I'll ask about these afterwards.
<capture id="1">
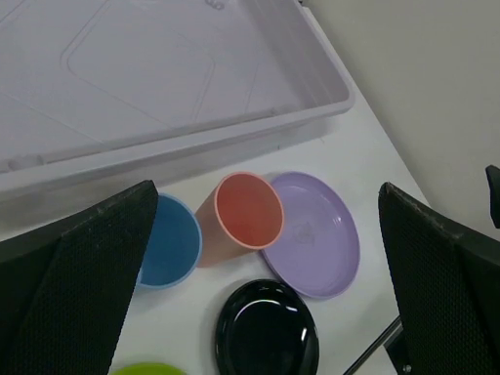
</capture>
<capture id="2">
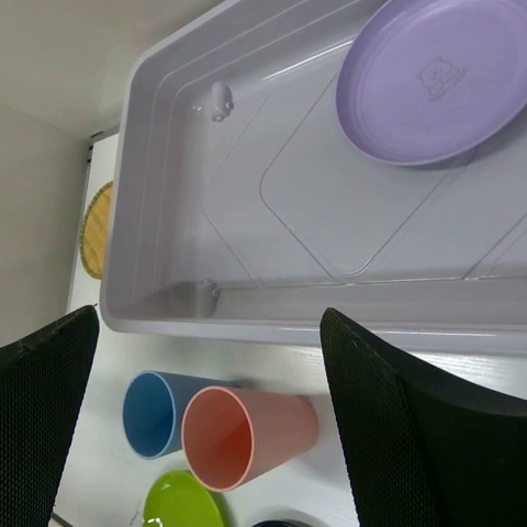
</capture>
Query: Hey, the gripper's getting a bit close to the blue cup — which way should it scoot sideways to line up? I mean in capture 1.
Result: Left.
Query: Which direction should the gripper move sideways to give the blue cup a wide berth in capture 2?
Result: Right.
